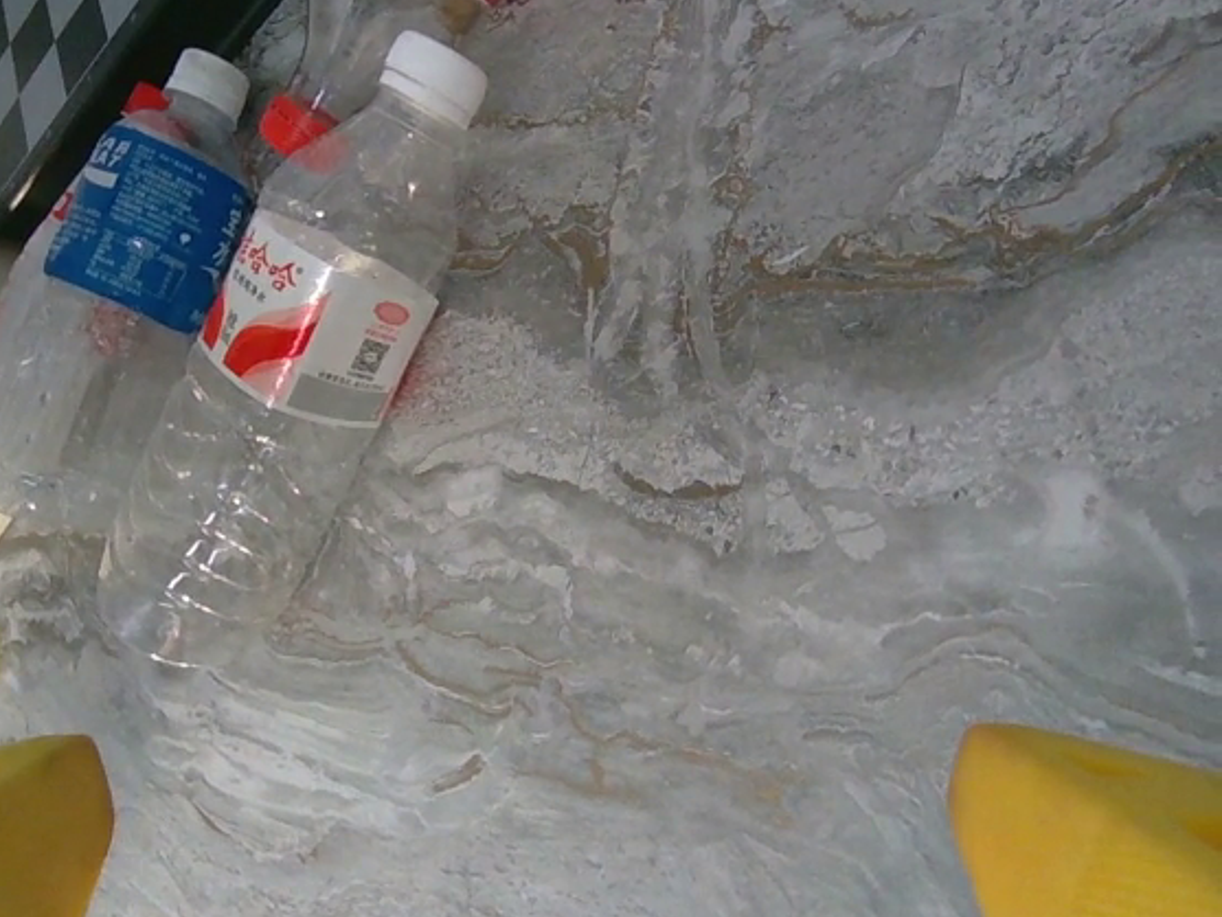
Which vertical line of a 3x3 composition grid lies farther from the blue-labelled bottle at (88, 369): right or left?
right

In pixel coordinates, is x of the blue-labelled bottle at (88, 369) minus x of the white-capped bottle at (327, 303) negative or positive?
negative

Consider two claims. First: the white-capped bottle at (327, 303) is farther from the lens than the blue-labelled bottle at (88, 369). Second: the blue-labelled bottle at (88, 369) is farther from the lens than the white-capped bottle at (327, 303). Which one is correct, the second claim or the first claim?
the second claim

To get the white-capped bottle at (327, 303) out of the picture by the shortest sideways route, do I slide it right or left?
left

